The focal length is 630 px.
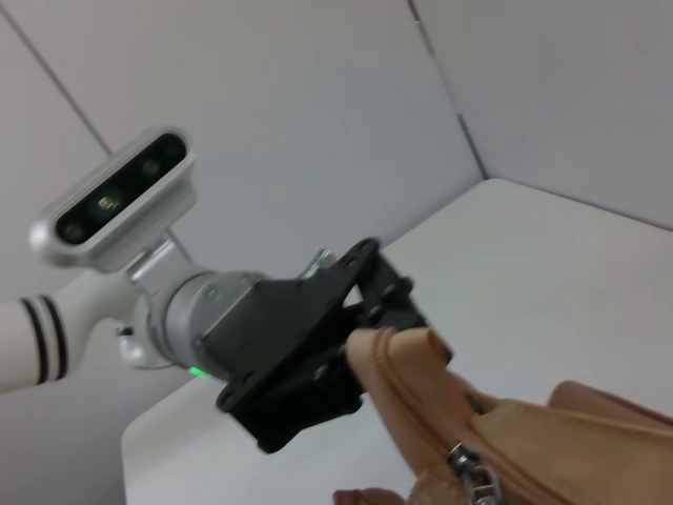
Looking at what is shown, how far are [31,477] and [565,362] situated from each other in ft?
2.205

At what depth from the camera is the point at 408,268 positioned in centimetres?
80.2

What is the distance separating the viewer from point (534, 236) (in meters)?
0.732

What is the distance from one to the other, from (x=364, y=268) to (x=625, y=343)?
372 millimetres

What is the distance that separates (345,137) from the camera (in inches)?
32.82

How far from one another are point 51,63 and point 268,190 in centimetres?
28.1

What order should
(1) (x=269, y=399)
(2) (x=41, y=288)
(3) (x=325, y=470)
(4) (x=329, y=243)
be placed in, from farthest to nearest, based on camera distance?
(4) (x=329, y=243) > (2) (x=41, y=288) > (3) (x=325, y=470) > (1) (x=269, y=399)

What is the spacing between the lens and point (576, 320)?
59.1cm

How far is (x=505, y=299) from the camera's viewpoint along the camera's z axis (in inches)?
26.10

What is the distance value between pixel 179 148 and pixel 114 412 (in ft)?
1.979

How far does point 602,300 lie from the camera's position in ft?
1.957

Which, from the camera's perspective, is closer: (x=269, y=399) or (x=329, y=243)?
(x=269, y=399)

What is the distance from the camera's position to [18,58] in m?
0.668

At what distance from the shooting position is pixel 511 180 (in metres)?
0.850

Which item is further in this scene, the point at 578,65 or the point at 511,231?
the point at 511,231

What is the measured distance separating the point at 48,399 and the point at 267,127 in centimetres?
43.1

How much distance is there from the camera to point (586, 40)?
0.578m

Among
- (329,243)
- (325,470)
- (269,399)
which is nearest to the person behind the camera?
(269,399)

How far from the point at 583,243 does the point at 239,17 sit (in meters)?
0.460

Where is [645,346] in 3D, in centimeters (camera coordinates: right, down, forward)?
(24.8, 7.7, 53.0)

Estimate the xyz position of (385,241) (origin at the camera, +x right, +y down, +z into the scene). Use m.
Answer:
(0.059, -0.017, 0.902)

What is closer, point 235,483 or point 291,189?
point 235,483

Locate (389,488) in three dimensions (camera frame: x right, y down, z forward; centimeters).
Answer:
(3.8, 19.6, 53.3)
